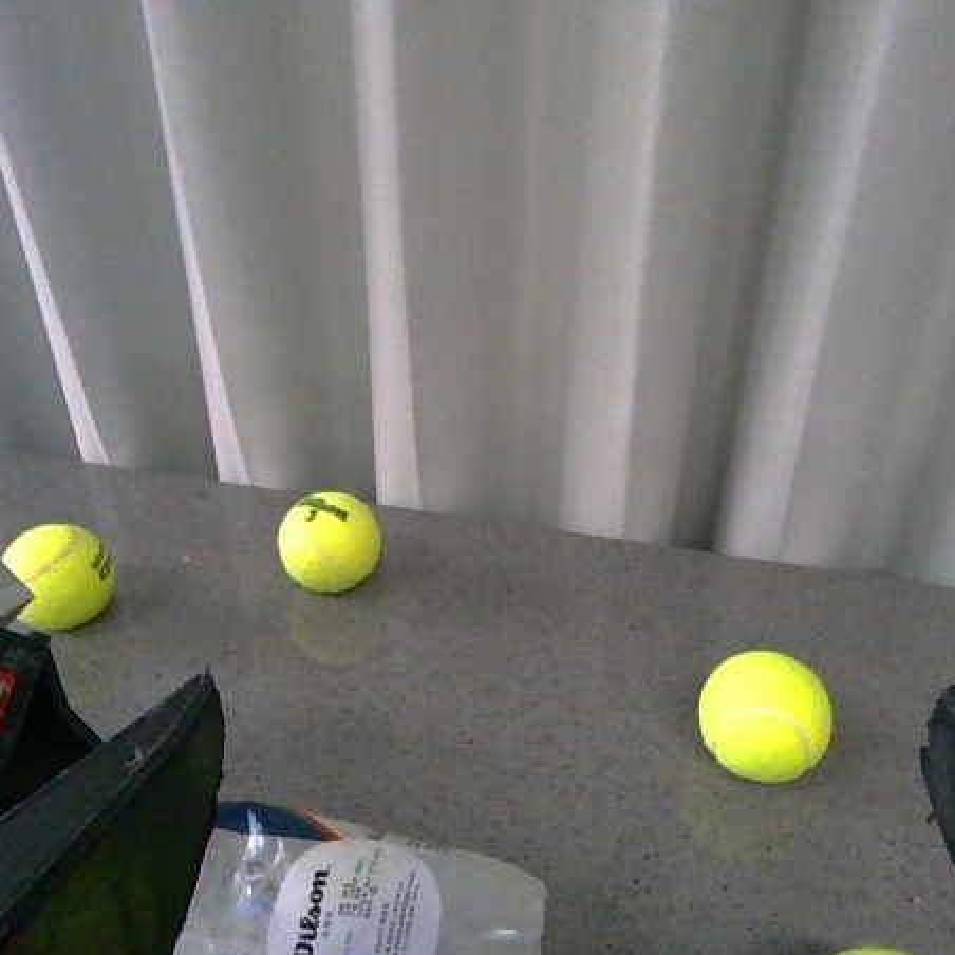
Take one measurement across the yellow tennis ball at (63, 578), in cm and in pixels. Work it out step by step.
Physical span ≈ 6.6 cm
Edges: (48, 525), (77, 625)
Apparent span = √((77 - 48)² + (625 - 525)²) = 104 px
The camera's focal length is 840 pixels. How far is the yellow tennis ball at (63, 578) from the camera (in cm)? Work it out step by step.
Depth = focal length · physical span / apparent span = 840 · 6.6 / 104 = 53.3 cm
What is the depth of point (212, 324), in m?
0.630
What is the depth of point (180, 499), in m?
0.700
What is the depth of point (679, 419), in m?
0.612
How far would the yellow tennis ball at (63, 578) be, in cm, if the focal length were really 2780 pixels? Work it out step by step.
Depth = focal length · physical span / apparent span = 2780 · 6.6 / 104 = 176.4 cm
